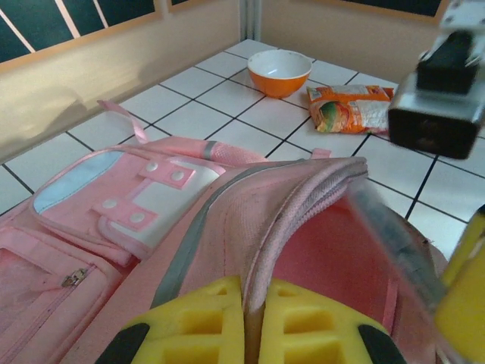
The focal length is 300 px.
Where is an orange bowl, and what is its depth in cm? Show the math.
Position in the image: (276, 83)
Endpoints: (249, 73), (309, 73)
Apparent size = 309 − 249 = 60 px
Real size ≈ 10.2 cm
Depth = focal length × real size ÷ apparent size = 300 × 10.2 ÷ 60 = 51.0 cm
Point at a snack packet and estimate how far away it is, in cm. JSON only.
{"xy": [348, 108], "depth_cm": 47.5}
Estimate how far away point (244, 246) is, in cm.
8.9
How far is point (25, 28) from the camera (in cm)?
42.3
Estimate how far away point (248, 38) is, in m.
0.796
